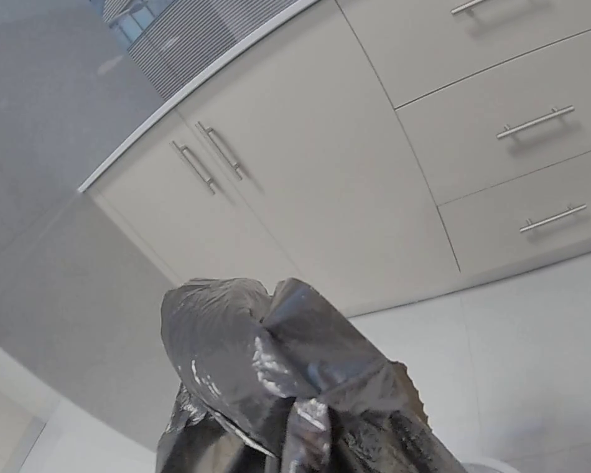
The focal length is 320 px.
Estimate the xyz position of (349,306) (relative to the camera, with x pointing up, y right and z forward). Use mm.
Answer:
(-194, 153, 881)

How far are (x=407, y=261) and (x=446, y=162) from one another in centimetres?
26.2

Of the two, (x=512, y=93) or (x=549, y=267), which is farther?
(x=549, y=267)

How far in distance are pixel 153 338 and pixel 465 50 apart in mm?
997

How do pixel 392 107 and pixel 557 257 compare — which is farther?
pixel 557 257

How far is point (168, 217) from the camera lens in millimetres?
811

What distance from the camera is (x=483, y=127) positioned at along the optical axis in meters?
0.52

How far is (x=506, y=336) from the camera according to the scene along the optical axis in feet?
2.17

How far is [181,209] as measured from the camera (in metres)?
0.79

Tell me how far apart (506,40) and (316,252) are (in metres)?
0.59

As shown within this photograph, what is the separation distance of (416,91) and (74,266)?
2.836 feet

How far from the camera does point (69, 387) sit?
0.60 meters

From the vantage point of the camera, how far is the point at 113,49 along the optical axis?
1.03 meters

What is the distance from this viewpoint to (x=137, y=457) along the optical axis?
88.0cm

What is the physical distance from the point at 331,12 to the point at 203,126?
1.082 ft

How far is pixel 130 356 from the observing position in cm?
76.9

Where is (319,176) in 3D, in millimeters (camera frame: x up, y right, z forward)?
(123, 50, 656)

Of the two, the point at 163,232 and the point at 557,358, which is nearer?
the point at 557,358

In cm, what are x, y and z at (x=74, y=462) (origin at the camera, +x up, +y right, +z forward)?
(-106.5, -104.4, 111.5)

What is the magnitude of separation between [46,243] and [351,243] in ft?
2.46

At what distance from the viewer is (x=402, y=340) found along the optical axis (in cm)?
82.6

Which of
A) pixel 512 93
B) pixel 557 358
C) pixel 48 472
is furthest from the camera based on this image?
pixel 48 472

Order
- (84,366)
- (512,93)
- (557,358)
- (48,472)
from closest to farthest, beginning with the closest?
1. (512,93)
2. (557,358)
3. (84,366)
4. (48,472)
